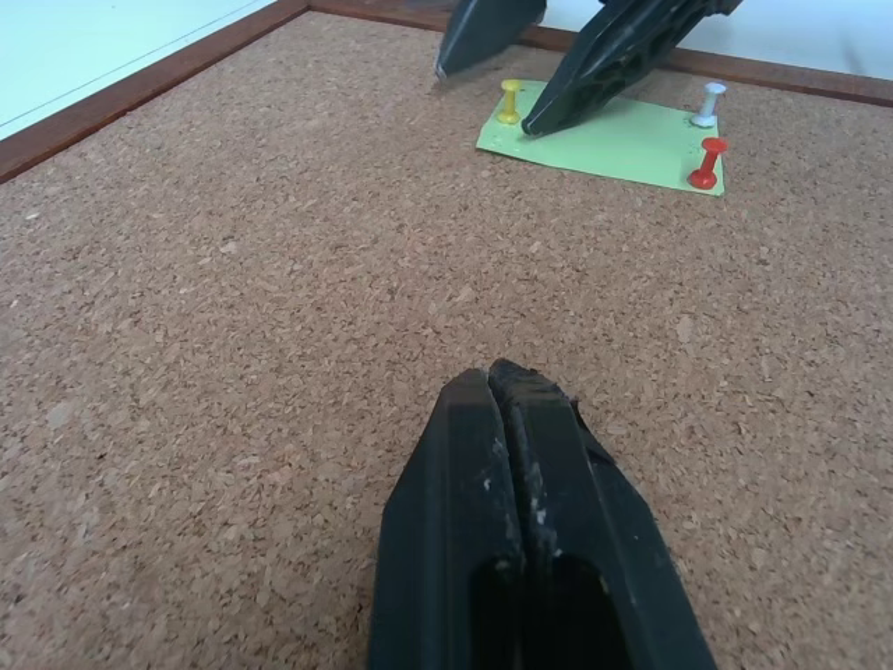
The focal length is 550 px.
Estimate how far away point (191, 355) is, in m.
0.115
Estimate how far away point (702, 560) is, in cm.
8.8
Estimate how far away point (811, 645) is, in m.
0.080
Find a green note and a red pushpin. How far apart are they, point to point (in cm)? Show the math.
Green note: pixel (643, 143), depth: about 17.7 cm
Red pushpin: pixel (702, 177), depth: about 15.8 cm
Offset across the image: about 2.0 cm
Depth offset = 17.7 - 15.8 = 1.9 cm
Straight-line distance = sqrt(offset across the image^2 + depth offset^2) = sqrt(2.0^2 + 1.9^2) = 2.8 cm
